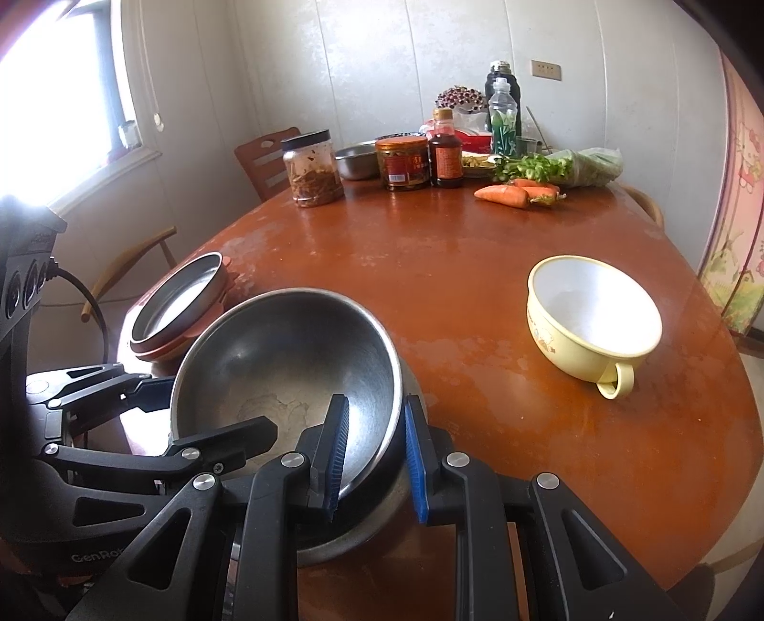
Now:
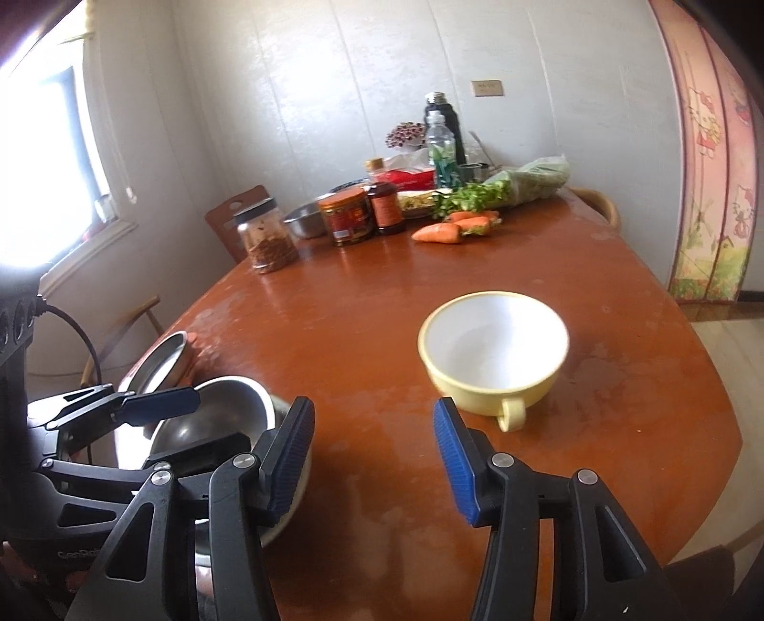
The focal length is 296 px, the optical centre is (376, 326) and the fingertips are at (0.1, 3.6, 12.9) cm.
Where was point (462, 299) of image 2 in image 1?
[558, 258]
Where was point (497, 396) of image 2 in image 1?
[610, 359]
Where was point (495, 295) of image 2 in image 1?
[588, 262]
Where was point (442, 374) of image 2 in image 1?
[560, 326]
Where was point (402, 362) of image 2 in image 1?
[478, 314]
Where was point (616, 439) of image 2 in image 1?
[681, 422]
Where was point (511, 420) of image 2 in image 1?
[622, 385]
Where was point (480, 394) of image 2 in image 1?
[596, 353]
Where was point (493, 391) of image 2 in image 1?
[607, 353]
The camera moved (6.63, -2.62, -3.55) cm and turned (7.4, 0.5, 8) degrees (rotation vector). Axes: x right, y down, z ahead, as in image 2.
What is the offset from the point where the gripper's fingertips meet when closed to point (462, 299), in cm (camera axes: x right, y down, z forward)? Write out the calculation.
In image 1: (558, 258)
Lens distortion: too large to triangulate
Depth by eye: about 24.8 cm
Right of the camera: about 7.4 cm
Down from the camera: about -2.3 cm
Offset = (right, down, depth) - fingertips = (7.4, -2.3, 24.8) - (0.1, 3.6, 12.9) = (7.3, -5.9, 11.9) cm
Between the fingers? no
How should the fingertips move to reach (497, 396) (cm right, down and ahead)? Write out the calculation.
In image 1: (610, 359)
Lens distortion: too large to triangulate
Depth by eye: about 16.7 cm
Right of the camera: about 7.4 cm
Down from the camera: about 4.3 cm
Offset = (right, down, depth) - fingertips = (7.4, 4.3, 16.7) - (0.1, 3.6, 12.9) = (7.3, 0.7, 3.8) cm
Between the fingers? no
